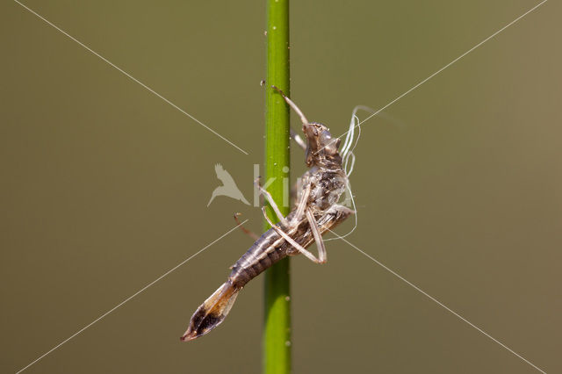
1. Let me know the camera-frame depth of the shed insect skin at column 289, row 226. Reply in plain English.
About 57 millimeters.
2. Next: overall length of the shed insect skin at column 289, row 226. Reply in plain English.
around 21 millimeters
